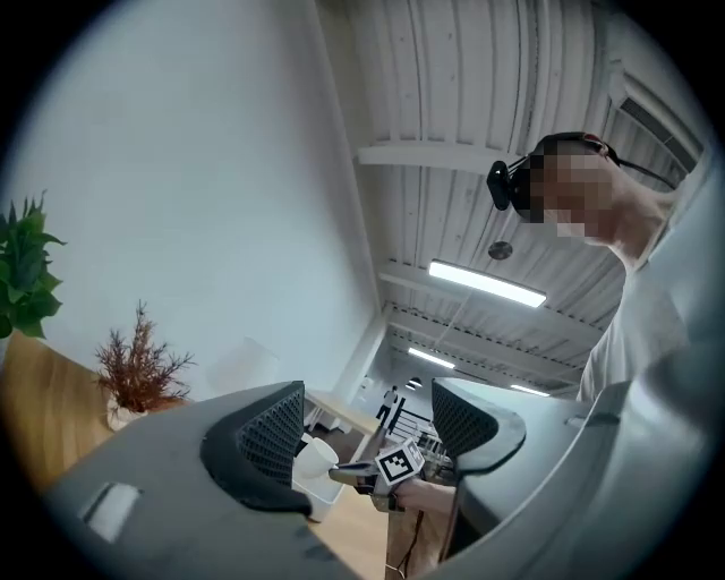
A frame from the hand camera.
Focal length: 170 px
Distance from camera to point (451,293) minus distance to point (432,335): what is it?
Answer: -1.18 metres
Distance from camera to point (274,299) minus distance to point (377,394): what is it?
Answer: -3.33 metres
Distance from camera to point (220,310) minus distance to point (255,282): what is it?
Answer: -0.19 metres
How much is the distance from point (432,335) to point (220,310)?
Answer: 3.56 metres
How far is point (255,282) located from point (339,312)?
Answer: 1.25 metres
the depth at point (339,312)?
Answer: 2.17 metres
